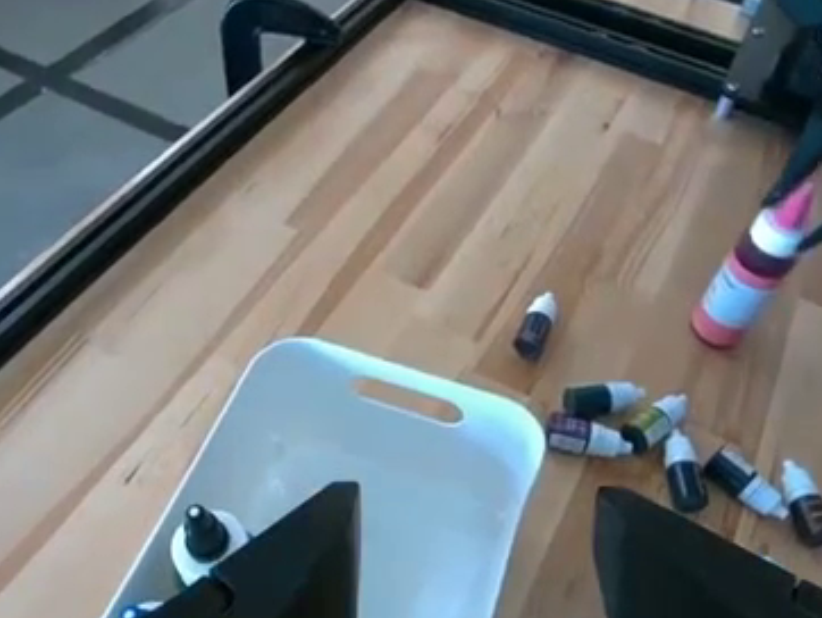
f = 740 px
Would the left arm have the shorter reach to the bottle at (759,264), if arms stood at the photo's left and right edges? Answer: no
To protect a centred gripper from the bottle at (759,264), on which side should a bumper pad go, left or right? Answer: right
